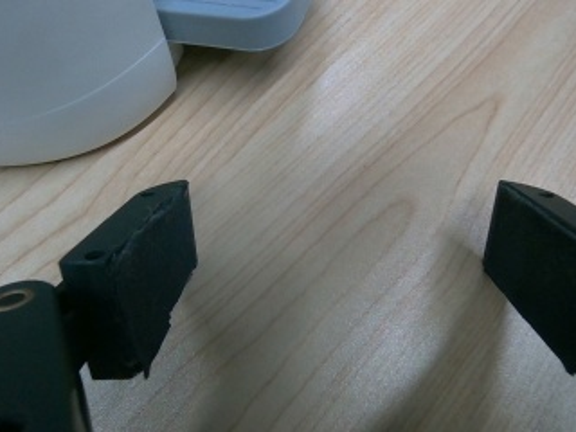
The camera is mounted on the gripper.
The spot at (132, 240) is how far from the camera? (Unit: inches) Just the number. 2.8
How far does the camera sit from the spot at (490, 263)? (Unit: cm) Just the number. 9.8
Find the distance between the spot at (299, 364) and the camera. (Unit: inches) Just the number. 3.7
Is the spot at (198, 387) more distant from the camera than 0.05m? Yes.
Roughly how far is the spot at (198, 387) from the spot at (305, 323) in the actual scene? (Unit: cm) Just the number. 2.9
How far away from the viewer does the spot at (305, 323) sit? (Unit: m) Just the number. 0.098
